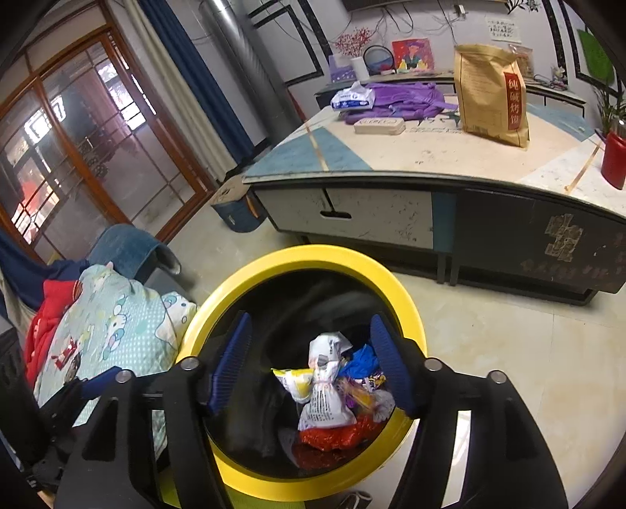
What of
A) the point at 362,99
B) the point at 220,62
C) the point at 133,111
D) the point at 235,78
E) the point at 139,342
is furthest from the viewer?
the point at 235,78

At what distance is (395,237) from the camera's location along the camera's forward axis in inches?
25.27

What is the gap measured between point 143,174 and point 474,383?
2.258 metres

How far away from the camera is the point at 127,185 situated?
1.492m

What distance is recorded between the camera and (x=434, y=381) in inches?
2.60

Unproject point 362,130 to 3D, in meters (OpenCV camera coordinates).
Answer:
(0.155, -0.386, 0.648)

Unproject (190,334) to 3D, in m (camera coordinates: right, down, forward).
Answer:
(-0.148, 0.096, 0.259)

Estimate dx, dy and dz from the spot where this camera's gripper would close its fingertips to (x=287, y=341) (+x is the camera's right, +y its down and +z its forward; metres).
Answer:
(-0.038, 0.095, 0.230)

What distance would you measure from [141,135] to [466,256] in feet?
7.601

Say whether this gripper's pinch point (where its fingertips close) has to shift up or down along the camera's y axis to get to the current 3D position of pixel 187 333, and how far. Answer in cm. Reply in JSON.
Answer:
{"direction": "down", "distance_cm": 5.7}

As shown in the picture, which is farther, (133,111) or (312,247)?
(133,111)

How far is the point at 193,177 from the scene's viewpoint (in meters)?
1.962

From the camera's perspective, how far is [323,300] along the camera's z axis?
0.306 meters

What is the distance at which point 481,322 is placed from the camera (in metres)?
0.558

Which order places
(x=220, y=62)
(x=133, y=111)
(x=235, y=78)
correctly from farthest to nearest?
(x=235, y=78)
(x=220, y=62)
(x=133, y=111)

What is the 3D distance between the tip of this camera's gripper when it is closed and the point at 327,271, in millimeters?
142

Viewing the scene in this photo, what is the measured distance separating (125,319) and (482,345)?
0.797 m

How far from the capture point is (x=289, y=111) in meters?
1.955

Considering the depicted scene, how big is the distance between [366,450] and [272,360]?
0.258 meters

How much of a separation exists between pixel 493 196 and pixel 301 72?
2.148m

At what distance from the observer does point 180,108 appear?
4.788ft

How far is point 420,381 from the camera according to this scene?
69mm

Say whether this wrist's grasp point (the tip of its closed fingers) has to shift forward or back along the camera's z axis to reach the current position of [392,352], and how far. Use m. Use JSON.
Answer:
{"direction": "back", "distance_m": 0.040}

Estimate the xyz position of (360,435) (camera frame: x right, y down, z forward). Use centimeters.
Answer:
(7.5, 26.9, 28.3)

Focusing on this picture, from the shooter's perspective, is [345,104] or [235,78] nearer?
[345,104]

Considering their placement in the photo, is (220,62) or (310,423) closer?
(310,423)

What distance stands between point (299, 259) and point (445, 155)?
0.425m
